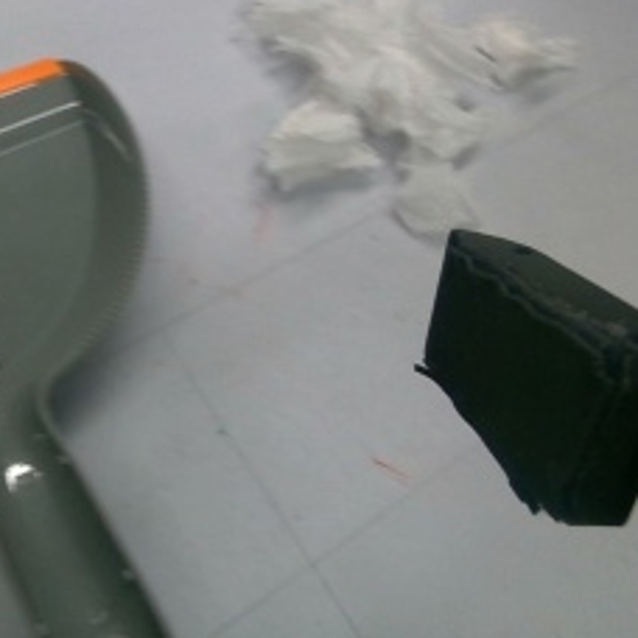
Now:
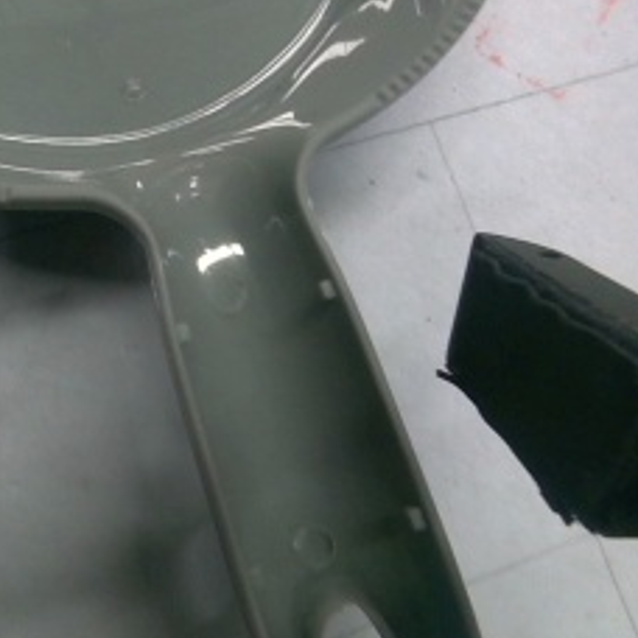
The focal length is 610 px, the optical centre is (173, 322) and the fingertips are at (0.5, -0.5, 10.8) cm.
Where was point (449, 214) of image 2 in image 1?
[180, 382]
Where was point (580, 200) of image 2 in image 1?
[263, 353]
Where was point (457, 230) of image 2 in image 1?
[188, 392]
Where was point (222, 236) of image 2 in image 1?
[20, 457]
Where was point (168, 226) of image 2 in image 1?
out of view
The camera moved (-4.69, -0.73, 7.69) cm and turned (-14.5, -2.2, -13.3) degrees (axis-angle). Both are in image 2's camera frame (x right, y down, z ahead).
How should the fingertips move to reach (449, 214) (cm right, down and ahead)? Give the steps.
In image 1: (180, 382)
Lens distortion: small
Without the rotation = (180, 382) rotated by (14.5, 2.2, 13.3) degrees = (207, 231)
Disparity in x = 207 - 449 = -242 px
Pixels from centre = 207 - 173 = 34 px
Depth = (focal length × move right - pixels from centre × move ahead) / disparity = (610 × (-4.69) - 34 × 7.69) / (-242) = (-2860.9 - 261.46) / (-242) = -3122.36 / (-242) = 12.9 cm
Right of the camera = (x - centre x) × depth / focal length = (449 - 173) × 12.9 / 610 = 5.8 cm
Down from the camera = (y - centre y) × depth / focal length = (214 - 322) × 12.9 / 610 = -2.3 cm
From the fingertips = (right, down, depth) - fingertips = (5.8, -2.3, 12.9) - (0.5, -0.5, 10.8) = (5.3, -1.8, 2.1) cm
If I closed now, would that point be between the fingertips? no
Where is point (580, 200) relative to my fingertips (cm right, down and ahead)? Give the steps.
In image 1: (263, 353)
Lens distortion: small
Without the rotation = (263, 353) rotated by (14.5, 2.2, 13.3) degrees = (297, 221)
Disparity in x = 297 - 580 = -283 px
Pixels from centre = 297 - 173 = 124 px
Depth = (focal length × move right - pixels from centre × move ahead) / disparity = (610 × (-4.69) - 124 × 7.69) / (-283) = (-2860.9 - 953.56) / (-283) = -3814.46 / (-283) = 13.5 cm
Right of the camera = (x - centre x) × depth / focal length = (580 - 173) × 13.5 / 610 = 9.0 cm
Down from the camera = (y - centre y) × depth / focal length = (200 - 322) × 13.5 / 610 = -2.7 cm
From the fingertips = (right, down, depth) - fingertips = (9.0, -2.7, 13.5) - (0.5, -0.5, 10.8) = (8.5, -2.2, 2.7) cm
If I closed now, would that point be between the fingertips? no
